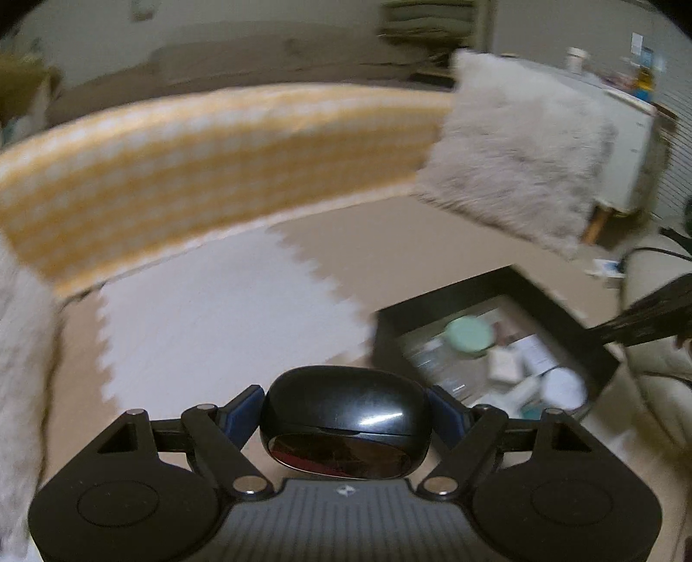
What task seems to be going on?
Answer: Moving a glossy dark case, perhaps tidying up.
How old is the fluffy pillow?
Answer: Can't tell from the photo.
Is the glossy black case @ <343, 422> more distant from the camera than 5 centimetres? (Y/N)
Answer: Y
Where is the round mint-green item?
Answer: It is inside the open black-sided box, among other small items.
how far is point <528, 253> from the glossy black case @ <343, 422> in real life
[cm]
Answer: about 52.9 centimetres
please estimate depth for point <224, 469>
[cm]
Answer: about 6.5 centimetres
